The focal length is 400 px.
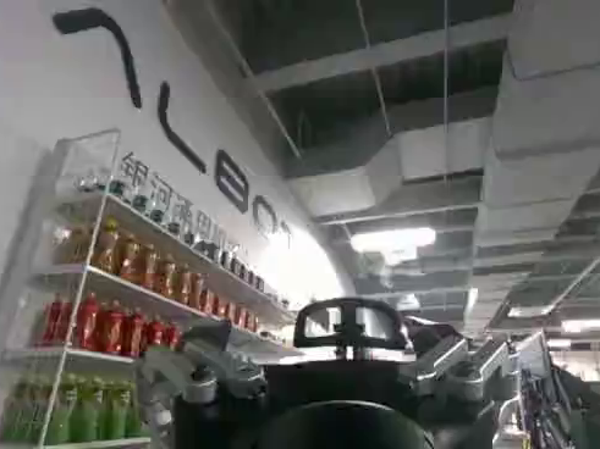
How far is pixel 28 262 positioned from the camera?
116.8cm

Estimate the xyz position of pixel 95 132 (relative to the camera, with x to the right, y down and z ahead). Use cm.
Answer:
(-77.2, -34.8, 150.1)

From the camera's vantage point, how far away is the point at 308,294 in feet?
12.773

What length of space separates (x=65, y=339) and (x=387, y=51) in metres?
2.356

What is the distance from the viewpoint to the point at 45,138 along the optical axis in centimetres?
131.8

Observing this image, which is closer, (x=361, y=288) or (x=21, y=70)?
(x=21, y=70)

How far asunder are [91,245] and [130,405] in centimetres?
52.6

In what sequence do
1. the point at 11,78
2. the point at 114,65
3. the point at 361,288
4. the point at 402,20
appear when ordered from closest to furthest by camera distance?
the point at 11,78 → the point at 114,65 → the point at 402,20 → the point at 361,288

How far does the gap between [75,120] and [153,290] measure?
0.685m

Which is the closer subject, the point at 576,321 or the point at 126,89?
the point at 126,89

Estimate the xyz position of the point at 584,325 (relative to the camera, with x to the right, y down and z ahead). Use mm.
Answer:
(4449, 1574, 6135)

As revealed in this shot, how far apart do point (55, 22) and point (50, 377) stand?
1199 millimetres

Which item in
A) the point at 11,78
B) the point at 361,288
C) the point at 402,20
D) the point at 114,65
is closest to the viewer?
the point at 11,78

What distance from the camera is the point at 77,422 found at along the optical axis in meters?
1.092

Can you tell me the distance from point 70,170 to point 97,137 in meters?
0.143

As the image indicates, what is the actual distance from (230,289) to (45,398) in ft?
3.669

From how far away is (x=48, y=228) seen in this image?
1.235 m

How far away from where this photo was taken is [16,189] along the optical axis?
3.966 ft

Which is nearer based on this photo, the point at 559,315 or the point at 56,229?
the point at 56,229

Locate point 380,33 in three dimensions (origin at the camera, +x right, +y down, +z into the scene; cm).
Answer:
(51.9, -123.1, 257.5)

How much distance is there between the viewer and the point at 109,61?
1.663m

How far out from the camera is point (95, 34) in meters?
1.600

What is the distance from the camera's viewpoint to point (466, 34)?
2404mm
